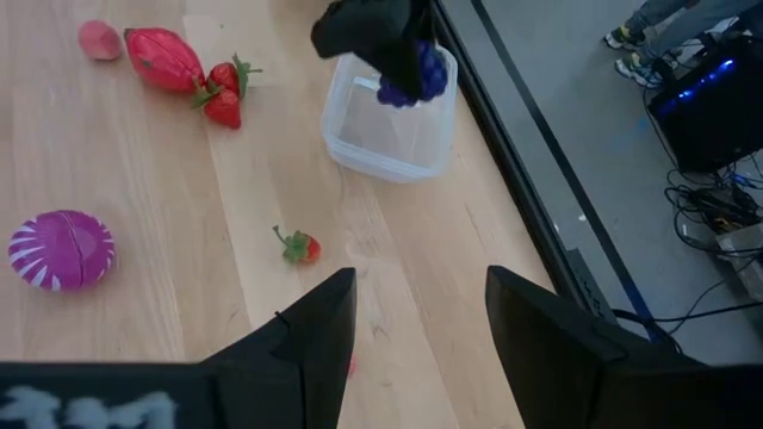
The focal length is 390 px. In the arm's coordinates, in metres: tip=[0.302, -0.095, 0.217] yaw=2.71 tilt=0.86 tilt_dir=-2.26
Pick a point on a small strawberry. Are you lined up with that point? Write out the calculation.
Small strawberry: at (303, 248)
Where the gripper would land if lowered vertically: (316, 363)
Error right in the picture ≈ -0.020 m
Error up in the picture ≈ 0.089 m
Picture right, in the arm's axes = (cos(yaw), sin(yaw)) = (cos(2.71), sin(2.71)) = (-0.908, 0.418)
Picture up, in the arm's axes = (-sin(yaw), cos(yaw)) = (-0.418, -0.908)
Move = error right × picture right + error up × picture up = -0.020 × (-0.908, 0.418) + 0.089 × (-0.418, -0.908) = (-0.019, -0.089) m
Goal = tip + move = (0.302, -0.095) + (-0.019, -0.089) = (0.283, -0.184) m
Length of the move = √((-0.019)² + (-0.089)²) = 0.091 m
Lined up (within 0.02 m)? 0.091 ≥ 0.02, so no
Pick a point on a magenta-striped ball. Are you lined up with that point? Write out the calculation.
Magenta-striped ball: at (62, 255)
Where the gripper would land if lowered vertically: (316, 363)
Error right in the picture ≈ -0.174 m
Error up in the picture ≈ 0.055 m
Picture right, in the arm's axes = (cos(yaw), sin(yaw)) = (cos(2.71), sin(2.71)) = (-0.908, 0.418)
Picture up, in the arm's axes = (-sin(yaw), cos(yaw)) = (-0.418, -0.908)
Move = error right × picture right + error up × picture up = -0.174 × (-0.908, 0.418) + 0.055 × (-0.418, -0.908) = (0.135, -0.123) m
Goal = tip + move = (0.302, -0.095) + (0.135, -0.123) = (0.437, -0.218) m
Length of the move = √(0.135² + (-0.123)²) = 0.183 m
Lined up (within 0.02 m)? 0.183 ≥ 0.02, so no
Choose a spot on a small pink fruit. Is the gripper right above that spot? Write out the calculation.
Small pink fruit: at (99, 37)
Where the gripper would land if lowered vertically: (316, 363)
Error right in the picture ≈ -0.216 m
Error up in the picture ≈ 0.258 m
Picture right, in the arm's axes = (cos(yaw), sin(yaw)) = (cos(2.71), sin(2.71)) = (-0.908, 0.418)
Picture up, in the arm's axes = (-sin(yaw), cos(yaw)) = (-0.418, -0.908)
Move = error right × picture right + error up × picture up = -0.216 × (-0.908, 0.418) + 0.258 × (-0.418, -0.908) = (0.088, -0.325) m
Goal = tip + move = (0.302, -0.095) + (0.088, -0.325) = (0.390, -0.420) m
Length of the move = √(0.088² + (-0.325)²) = 0.337 m
Lined up (within 0.02 m)? 0.337 ≥ 0.02, so no
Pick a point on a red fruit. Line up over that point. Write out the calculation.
Red fruit: at (165, 61)
Where the gripper would land if lowered vertically: (316, 363)
Error right in the picture ≈ -0.155 m
Error up in the picture ≈ 0.234 m
Picture right, in the arm's axes = (cos(yaw), sin(yaw)) = (cos(2.71), sin(2.71)) = (-0.908, 0.418)
Picture up, in the arm's axes = (-sin(yaw), cos(yaw)) = (-0.418, -0.908)
Move = error right × picture right + error up × picture up = -0.155 × (-0.908, 0.418) + 0.234 × (-0.418, -0.908) = (0.043, -0.277) m
Goal = tip + move = (0.302, -0.095) + (0.043, -0.277) = (0.345, -0.372) m
Length of the move = √(0.043² + (-0.277)²) = 0.280 m
Lined up before the move (within 0.02 m)? 0.280 ≥ 0.02, so no
